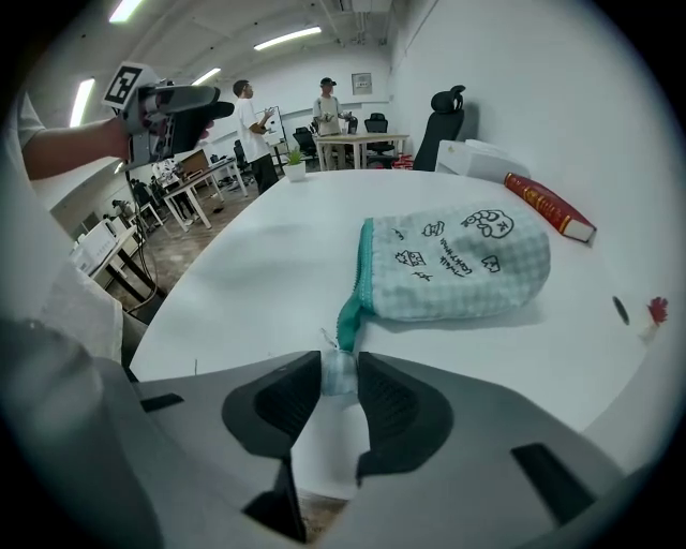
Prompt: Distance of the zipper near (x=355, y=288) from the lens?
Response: 0.145 m.

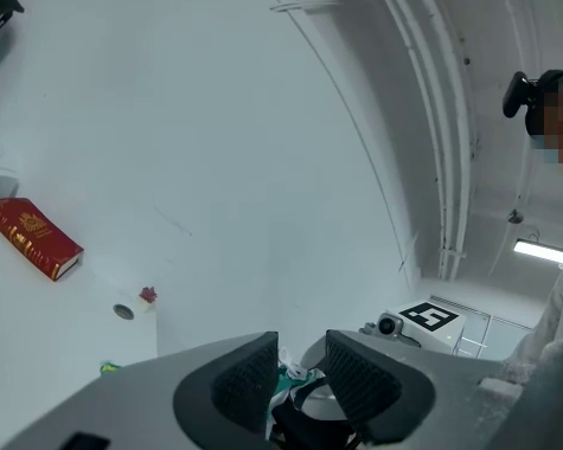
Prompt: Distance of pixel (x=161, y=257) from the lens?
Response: 0.568 m.

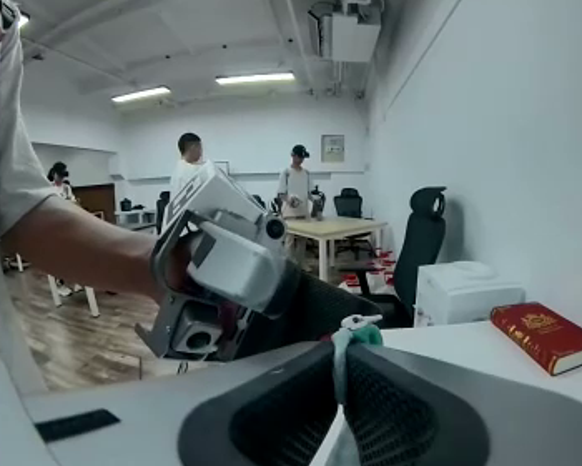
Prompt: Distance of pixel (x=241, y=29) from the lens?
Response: 3.006 m.

